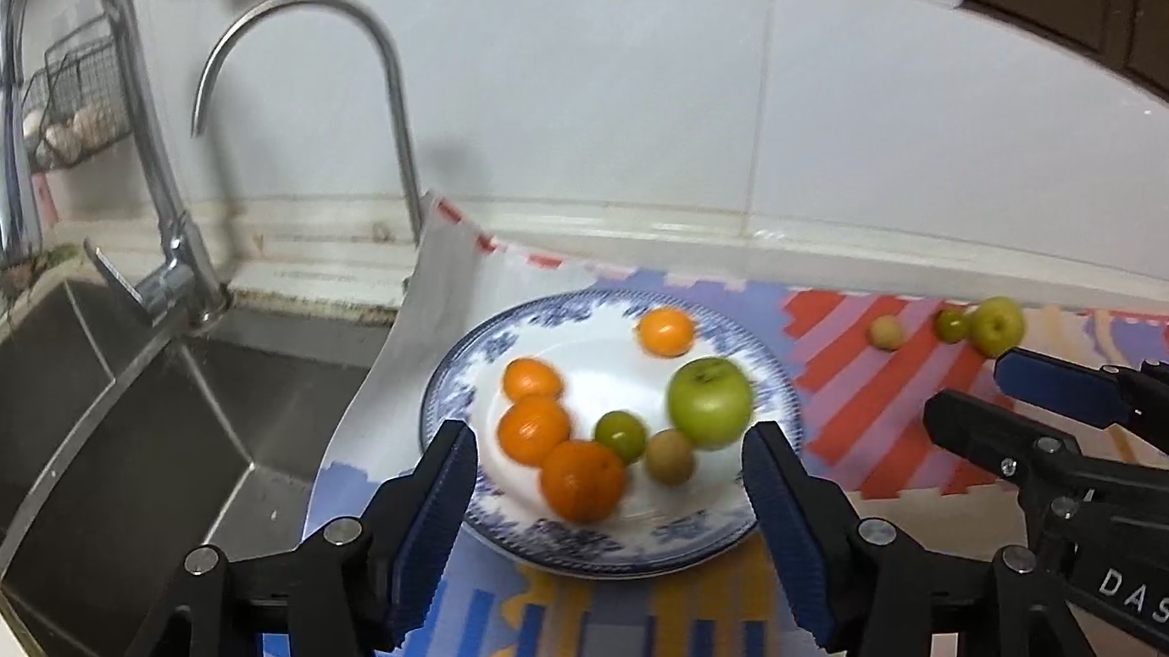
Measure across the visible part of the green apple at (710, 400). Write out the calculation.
Real size ≈ 4.4 cm
Opposite edges: (680, 430), (741, 371)
Apparent size = √((741 - 680)² + (430 - 371)²) = 85 px
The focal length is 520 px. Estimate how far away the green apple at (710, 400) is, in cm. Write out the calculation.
Depth = focal length · real size / apparent size = 520 · 4.4 / 85 = 26.9 cm
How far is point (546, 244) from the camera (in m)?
0.404
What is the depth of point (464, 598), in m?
0.201
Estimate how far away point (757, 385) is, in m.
0.307
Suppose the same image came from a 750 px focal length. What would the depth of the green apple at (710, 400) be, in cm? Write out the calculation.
Depth = focal length · real size / apparent size = 750 · 4.4 / 85 = 38.8 cm
